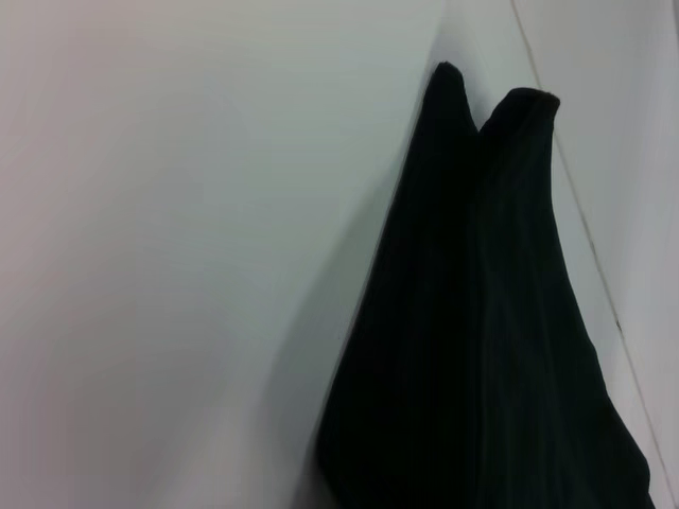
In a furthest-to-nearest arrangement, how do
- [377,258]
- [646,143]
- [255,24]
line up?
[646,143]
[377,258]
[255,24]

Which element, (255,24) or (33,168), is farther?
(255,24)

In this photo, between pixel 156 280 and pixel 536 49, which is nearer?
pixel 156 280

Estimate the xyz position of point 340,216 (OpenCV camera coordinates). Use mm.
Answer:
(2, -13, 195)

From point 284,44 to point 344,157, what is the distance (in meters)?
0.039

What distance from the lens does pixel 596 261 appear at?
0.484 metres

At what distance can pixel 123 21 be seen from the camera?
0.131 m

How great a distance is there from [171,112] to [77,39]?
0.080 ft

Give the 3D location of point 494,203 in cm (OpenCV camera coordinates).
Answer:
(5.7, -1.9, 22.7)

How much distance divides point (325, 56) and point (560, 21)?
27.5 cm

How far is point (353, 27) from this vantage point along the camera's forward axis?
205mm

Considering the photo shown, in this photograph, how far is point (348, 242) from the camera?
0.199 metres

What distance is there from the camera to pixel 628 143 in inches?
23.25

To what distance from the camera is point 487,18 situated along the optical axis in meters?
0.303

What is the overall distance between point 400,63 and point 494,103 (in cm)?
9.7

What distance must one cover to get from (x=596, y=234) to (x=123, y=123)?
42.5 centimetres

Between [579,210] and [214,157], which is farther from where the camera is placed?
[579,210]

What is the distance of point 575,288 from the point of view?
1.409 ft

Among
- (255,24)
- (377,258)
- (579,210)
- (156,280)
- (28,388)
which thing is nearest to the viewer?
(28,388)

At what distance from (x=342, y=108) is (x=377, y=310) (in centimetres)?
6.3

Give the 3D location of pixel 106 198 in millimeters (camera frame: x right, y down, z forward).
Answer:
(-44, -12, 126)

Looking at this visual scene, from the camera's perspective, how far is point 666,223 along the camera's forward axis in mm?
788

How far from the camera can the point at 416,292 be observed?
207 millimetres
